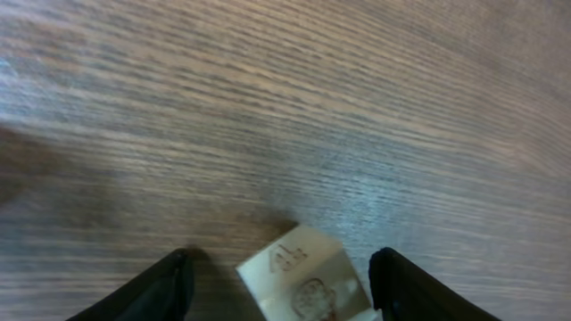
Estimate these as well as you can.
Question: How far off is the pale wooden letter cube @ (303, 281) from the hand's fingertips? I need it in inches.
Answer: 0.4

